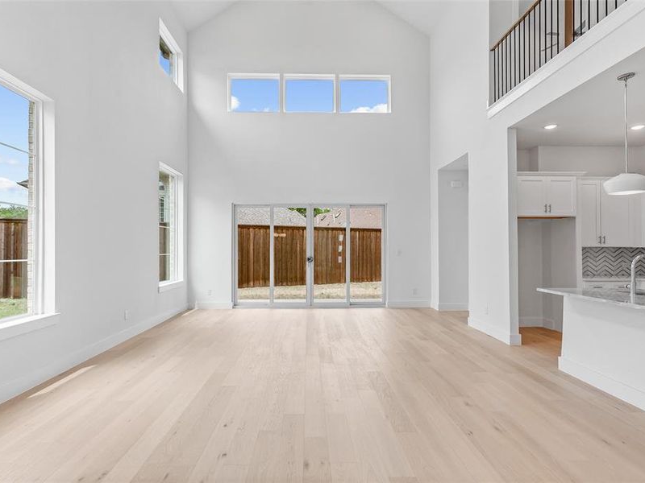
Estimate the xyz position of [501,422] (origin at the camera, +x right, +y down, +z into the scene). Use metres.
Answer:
(1.21, 1.23, 2.62)

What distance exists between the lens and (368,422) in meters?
2.61

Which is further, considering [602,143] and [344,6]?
[344,6]

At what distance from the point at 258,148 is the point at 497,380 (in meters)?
5.87

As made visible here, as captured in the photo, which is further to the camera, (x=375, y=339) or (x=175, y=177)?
(x=175, y=177)

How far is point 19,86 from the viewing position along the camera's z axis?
10.6 ft

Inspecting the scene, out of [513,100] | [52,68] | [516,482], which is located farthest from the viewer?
[513,100]

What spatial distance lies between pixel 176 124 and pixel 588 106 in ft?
20.1

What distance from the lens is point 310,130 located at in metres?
7.63

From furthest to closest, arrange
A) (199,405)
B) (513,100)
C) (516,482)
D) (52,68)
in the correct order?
(513,100) > (52,68) > (199,405) > (516,482)

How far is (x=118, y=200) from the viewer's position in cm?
469

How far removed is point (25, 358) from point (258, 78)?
6325mm

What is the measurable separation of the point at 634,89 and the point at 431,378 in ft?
10.9

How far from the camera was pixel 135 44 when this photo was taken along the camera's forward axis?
17.1 feet

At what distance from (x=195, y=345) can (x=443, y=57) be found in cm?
642

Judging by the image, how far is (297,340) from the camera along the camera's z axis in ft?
16.4

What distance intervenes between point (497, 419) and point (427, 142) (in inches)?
237

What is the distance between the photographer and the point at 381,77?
773 centimetres

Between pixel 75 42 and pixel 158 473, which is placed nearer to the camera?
pixel 158 473

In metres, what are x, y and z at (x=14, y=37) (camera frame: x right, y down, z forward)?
(-2.46, -1.63, 3.07)

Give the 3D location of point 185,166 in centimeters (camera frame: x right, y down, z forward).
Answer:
(-262, -143, 734)

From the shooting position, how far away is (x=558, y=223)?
18.5 ft

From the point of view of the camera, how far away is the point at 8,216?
3224 mm
